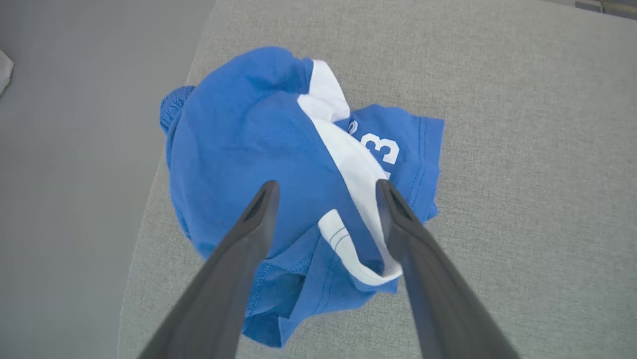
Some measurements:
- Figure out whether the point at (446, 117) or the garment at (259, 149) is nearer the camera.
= garment at (259, 149)
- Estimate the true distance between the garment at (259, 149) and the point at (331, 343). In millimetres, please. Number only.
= 167
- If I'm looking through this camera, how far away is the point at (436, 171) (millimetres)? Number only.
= 180
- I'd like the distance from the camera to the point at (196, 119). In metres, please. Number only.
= 0.172
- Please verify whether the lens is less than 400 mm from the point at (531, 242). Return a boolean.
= True
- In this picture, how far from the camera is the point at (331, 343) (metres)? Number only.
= 0.195
